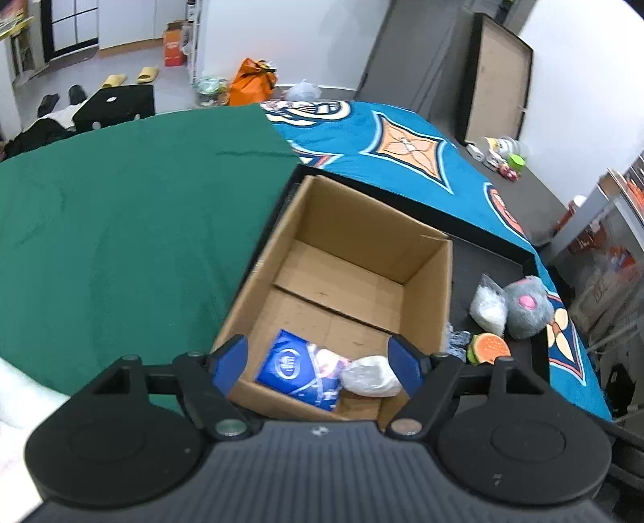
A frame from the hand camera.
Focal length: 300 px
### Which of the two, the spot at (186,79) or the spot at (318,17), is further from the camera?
The spot at (186,79)

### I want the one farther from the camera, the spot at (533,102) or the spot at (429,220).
The spot at (533,102)

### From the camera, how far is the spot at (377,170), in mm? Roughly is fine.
Approximately 485mm

